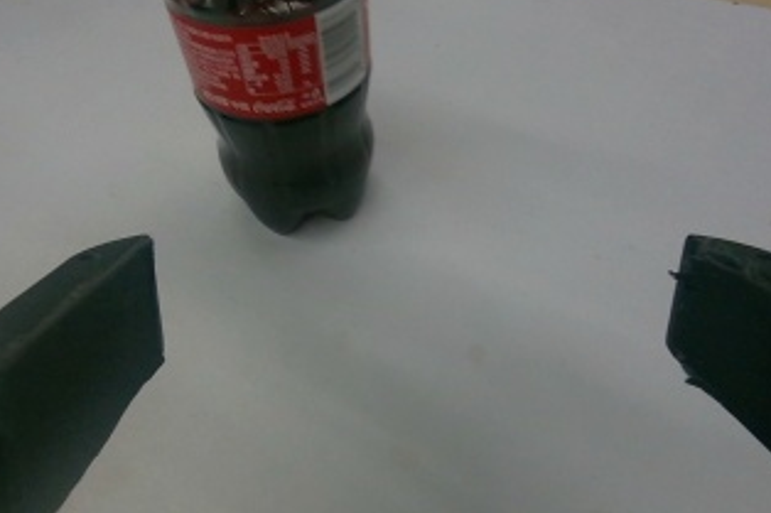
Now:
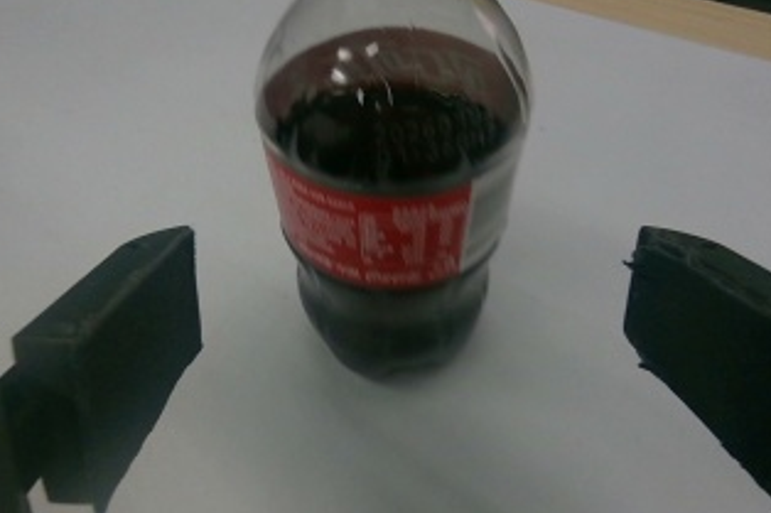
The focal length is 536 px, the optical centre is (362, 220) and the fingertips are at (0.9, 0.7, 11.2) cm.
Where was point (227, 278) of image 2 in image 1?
[166, 174]
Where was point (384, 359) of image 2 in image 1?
[289, 207]
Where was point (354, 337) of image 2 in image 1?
[264, 189]
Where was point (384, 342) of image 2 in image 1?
[284, 188]
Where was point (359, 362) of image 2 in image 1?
[273, 215]
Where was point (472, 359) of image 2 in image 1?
[373, 215]
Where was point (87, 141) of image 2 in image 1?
[39, 81]
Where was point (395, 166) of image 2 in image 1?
out of view
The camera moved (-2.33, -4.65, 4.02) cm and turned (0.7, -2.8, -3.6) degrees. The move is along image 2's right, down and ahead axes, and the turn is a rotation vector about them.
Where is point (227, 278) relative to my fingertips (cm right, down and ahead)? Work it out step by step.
Same point in image 1: (166, 174)
Lens distortion: small
With the camera's turn undone = (166, 174) rotated by (-0.7, 2.8, 3.6) degrees = (198, 170)
Parallax in y = 170 − 278 = -108 px
Pixels from centre = 170 − 220 = -50 px
Depth = (focal length × move down − pixels from centre × move ahead) / parallax = (536 × (-4.65) − (-50) × 4.02) / (-108) = (-2492.4 − (-201)) / (-108) = -2291.4 / (-108) = 21.2 cm
Right of the camera = (x − centre x) × depth / focal length = (227 − 362) × 21.2 / 536 = -5.3 cm
Down from the camera = (y − centre y) × depth / focal length = (278 − 220) × 21.2 / 536 = 2.3 cm
From the fingertips = (right, down, depth) − fingertips = (-5.3, 2.3, 21.2) − (0.9, 0.7, 11.2) = (-6.2, 1.6, 10.0) cm
Between the fingers? no
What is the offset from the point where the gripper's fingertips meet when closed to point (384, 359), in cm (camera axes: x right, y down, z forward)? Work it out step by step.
Same point in image 1: (289, 207)
Lens distortion: small
With the camera's turn undone = (289, 207) rotated by (-0.7, 2.8, 3.6) degrees = (316, 210)
Parallax in y = 210 − 359 = -149 px
Pixels from centre = 210 − 220 = -10 px
Depth = (focal length × move down − pixels from centre × move ahead) / parallax = (536 × (-4.65) − (-10) × 4.02) / (-149) = (-2492.4 − (-40.2)) / (-149) = -2452.2 / (-149) = 16.5 cm
Right of the camera = (x − centre x) × depth / focal length = (384 − 362) × 16.5 / 536 = 0.7 cm
Down from the camera = (y − centre y) × depth / focal length = (359 − 220) × 16.5 / 536 = 4.3 cm
From the fingertips = (right, down, depth) − fingertips = (0.7, 4.3, 16.5) − (0.9, 0.7, 11.2) = (-0.2, 3.6, 5.3) cm
Between the fingers? no
